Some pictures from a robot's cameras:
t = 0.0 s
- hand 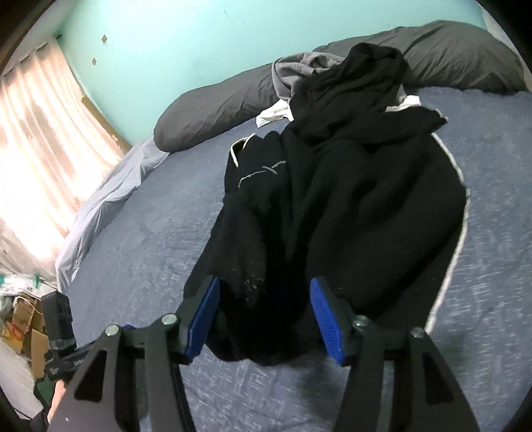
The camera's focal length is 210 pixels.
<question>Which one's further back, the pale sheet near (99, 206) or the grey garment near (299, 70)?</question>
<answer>pale sheet</answer>
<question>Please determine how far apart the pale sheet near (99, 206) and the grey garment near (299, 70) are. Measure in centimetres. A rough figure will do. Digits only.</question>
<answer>104</answer>
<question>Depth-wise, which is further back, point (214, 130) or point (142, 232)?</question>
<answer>point (214, 130)</answer>
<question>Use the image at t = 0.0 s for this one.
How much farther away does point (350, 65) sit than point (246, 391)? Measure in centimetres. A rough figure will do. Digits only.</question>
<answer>22</answer>
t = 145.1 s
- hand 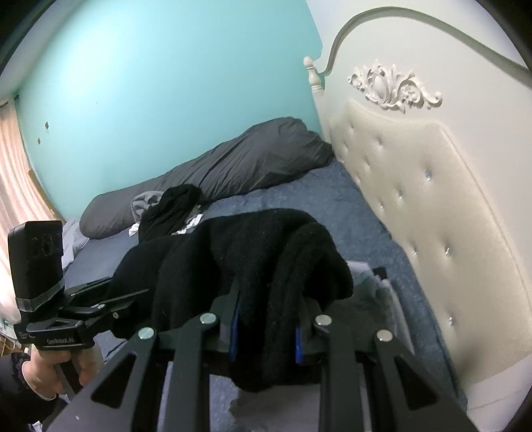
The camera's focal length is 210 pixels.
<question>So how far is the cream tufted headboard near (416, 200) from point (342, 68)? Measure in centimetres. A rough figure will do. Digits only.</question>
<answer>47</answer>
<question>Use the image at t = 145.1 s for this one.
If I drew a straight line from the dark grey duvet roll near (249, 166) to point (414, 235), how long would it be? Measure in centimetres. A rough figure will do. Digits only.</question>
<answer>73</answer>
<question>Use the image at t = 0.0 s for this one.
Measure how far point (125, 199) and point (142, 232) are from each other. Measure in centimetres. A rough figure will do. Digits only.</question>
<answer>54</answer>
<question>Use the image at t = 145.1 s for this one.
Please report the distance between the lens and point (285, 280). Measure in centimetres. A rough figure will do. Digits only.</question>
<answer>9</answer>
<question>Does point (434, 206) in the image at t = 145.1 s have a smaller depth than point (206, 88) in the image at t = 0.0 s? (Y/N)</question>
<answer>Y</answer>
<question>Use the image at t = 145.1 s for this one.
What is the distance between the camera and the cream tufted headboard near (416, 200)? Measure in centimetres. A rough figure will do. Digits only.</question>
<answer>34</answer>
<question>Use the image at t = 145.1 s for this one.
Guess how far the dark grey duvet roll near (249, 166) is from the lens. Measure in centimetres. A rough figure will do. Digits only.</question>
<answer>90</answer>
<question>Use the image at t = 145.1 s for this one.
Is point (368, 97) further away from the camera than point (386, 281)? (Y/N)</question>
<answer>Y</answer>
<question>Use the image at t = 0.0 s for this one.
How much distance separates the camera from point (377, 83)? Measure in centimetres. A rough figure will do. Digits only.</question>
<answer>38</answer>
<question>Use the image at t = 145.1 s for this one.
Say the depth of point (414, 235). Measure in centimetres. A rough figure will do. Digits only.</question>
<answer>38</answer>
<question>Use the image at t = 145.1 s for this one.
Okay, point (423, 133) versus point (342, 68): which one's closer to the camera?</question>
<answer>point (423, 133)</answer>
